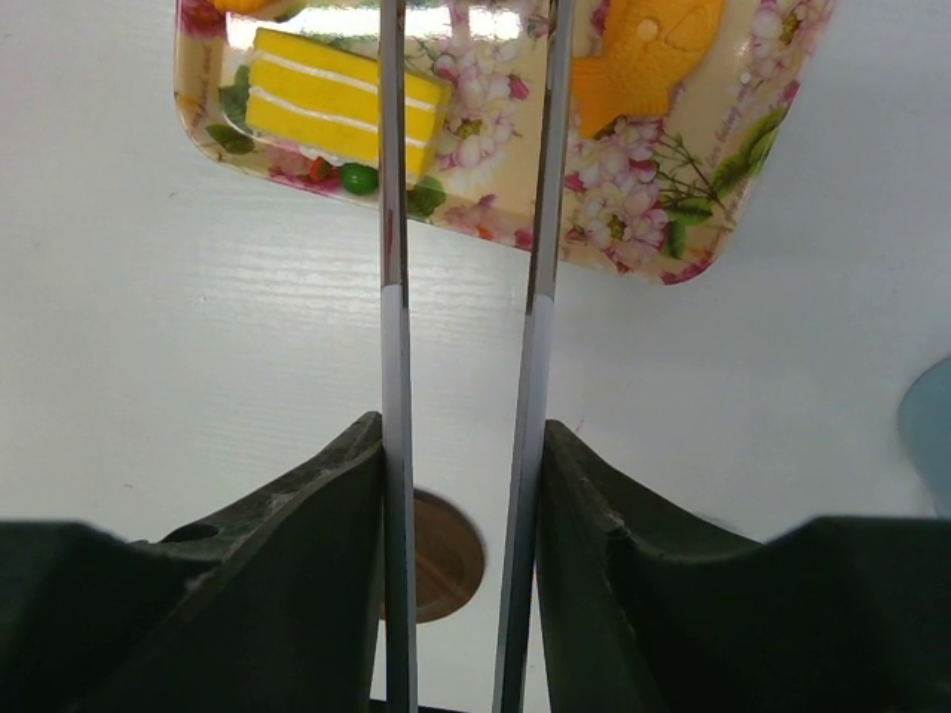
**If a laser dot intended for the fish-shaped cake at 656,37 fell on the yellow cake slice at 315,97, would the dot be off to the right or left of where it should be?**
left

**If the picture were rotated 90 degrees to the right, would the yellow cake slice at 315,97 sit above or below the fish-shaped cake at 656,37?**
above

